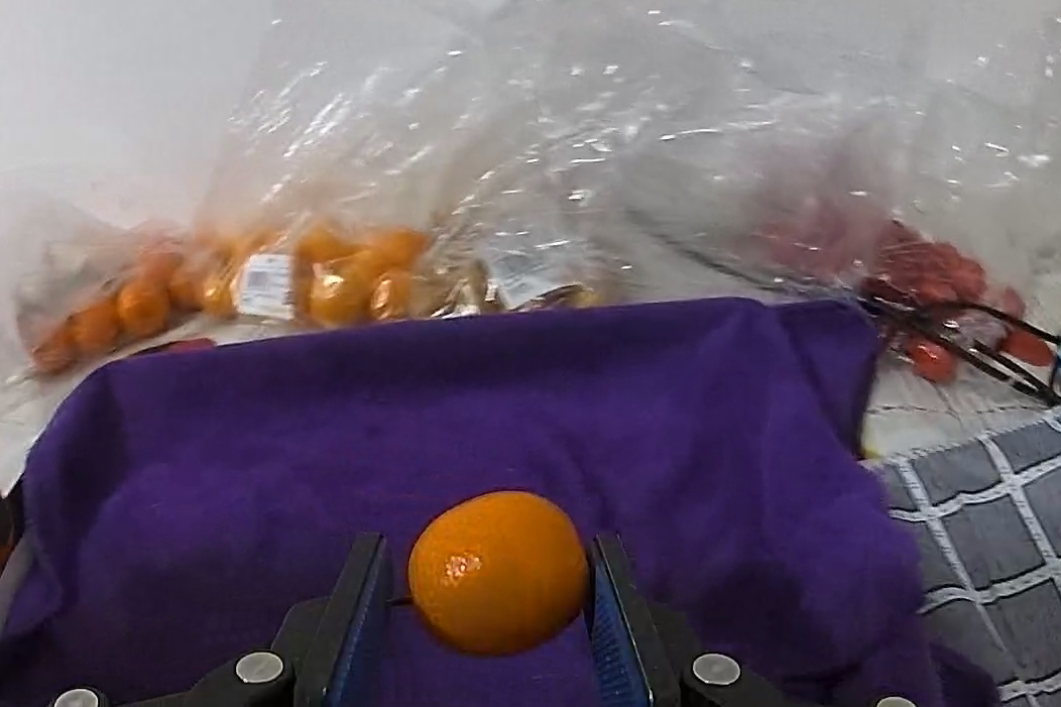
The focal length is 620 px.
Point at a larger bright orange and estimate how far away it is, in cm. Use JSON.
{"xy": [501, 569], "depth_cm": 10.5}
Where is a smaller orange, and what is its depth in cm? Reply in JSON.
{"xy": [142, 301], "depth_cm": 38.1}
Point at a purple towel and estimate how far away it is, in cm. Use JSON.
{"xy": [199, 491], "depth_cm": 24.7}
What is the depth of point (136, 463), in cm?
26.6
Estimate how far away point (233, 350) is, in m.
0.277
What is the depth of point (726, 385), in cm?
22.2
